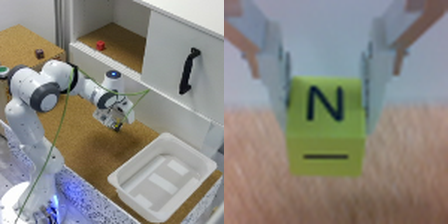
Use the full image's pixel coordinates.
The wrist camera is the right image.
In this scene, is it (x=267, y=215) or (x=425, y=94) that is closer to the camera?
(x=267, y=215)

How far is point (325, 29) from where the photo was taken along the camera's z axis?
214mm

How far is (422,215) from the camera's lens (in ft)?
0.608

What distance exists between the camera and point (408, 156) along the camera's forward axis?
19.8 cm

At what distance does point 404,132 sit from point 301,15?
88 millimetres

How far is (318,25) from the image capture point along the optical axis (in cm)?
21.2

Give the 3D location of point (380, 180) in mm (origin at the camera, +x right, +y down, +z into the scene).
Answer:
(24, 37, 193)

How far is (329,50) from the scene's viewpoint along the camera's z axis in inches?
8.70

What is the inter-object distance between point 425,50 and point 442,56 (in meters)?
0.012

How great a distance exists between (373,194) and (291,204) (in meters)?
0.043

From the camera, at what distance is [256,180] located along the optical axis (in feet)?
0.630

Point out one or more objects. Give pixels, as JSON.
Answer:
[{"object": "yellow block", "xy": [329, 125]}]

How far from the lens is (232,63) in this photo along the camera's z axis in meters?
0.211

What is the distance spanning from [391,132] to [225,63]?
103 millimetres

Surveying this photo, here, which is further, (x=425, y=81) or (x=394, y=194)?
(x=425, y=81)

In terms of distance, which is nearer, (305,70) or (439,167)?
(439,167)

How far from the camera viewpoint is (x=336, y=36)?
217 millimetres

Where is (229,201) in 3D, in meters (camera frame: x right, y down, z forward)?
(-0.055, 0.046, 0.187)
